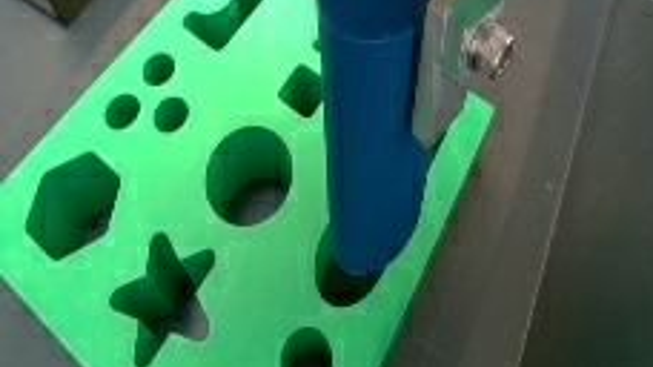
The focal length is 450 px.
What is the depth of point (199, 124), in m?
0.28
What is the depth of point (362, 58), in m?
0.12
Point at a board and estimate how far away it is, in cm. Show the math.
Pixel: (87, 296)
Opposite edges: (59, 120), (394, 337)
Span in the image = √((394 − 59)² + (337 − 120)²) = 399 px
True span ≈ 23.1 cm
Depth = focal length × true span / span in the image = 450 × 23.1 / 399 = 26.1 cm
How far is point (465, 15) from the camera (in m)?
0.10
